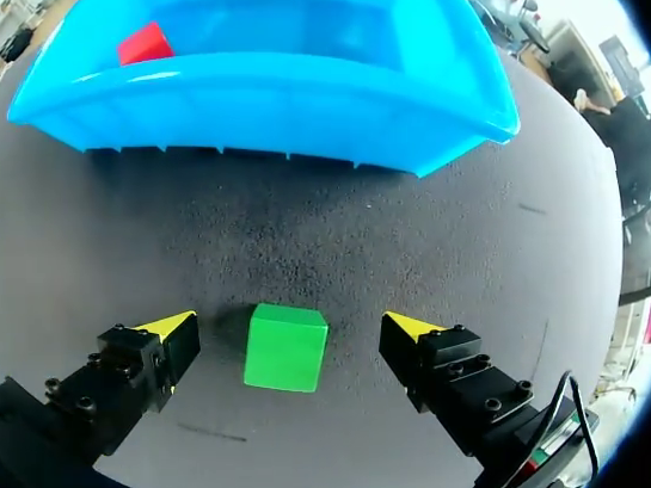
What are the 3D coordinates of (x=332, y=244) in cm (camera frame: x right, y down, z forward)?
(0.3, 0.0, 12.3)

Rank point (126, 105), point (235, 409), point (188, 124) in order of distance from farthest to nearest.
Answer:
point (235, 409) > point (188, 124) > point (126, 105)

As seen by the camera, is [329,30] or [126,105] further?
[329,30]

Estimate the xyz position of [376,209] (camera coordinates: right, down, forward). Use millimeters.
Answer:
(26, -17, 127)

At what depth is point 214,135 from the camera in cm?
9.7

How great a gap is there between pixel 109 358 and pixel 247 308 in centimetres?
7.2

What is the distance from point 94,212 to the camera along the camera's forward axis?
0.104 metres

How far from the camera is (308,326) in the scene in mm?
91

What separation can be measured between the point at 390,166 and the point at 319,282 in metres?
0.069

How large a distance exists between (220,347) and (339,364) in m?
0.061

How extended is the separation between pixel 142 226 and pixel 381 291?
13.1 cm

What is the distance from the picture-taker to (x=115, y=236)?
0.350 ft

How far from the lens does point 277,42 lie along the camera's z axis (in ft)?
0.398

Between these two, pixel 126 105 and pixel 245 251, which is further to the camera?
pixel 245 251

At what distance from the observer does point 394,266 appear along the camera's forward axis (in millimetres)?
127

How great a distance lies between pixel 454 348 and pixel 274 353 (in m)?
0.064

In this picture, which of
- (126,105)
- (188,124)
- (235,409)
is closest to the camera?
(126,105)

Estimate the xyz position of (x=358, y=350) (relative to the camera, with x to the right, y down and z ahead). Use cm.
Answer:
(1.8, 5.5, 12.2)

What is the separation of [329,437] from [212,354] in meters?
0.084

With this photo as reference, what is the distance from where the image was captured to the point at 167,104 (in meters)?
0.066

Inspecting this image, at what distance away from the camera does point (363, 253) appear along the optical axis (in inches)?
4.91

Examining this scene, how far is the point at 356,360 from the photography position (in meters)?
0.122

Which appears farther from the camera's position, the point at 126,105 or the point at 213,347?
the point at 213,347
